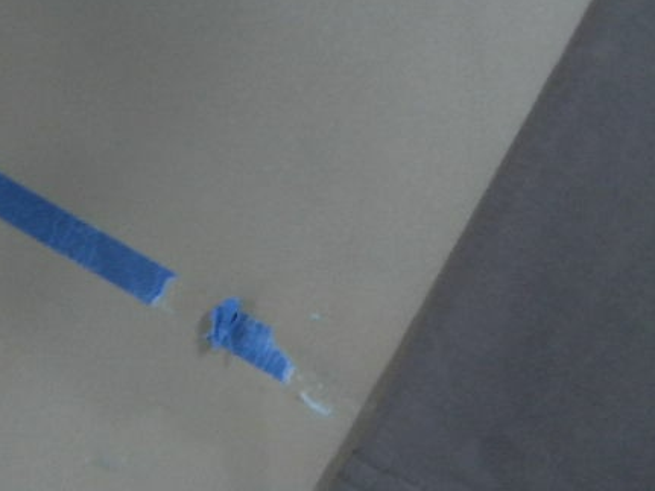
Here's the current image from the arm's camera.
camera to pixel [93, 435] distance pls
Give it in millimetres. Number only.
179
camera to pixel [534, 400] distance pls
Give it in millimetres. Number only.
176
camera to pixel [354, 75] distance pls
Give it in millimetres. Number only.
181
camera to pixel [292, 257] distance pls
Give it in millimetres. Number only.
179
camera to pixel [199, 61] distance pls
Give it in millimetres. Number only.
182
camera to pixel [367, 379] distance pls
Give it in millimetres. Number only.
178
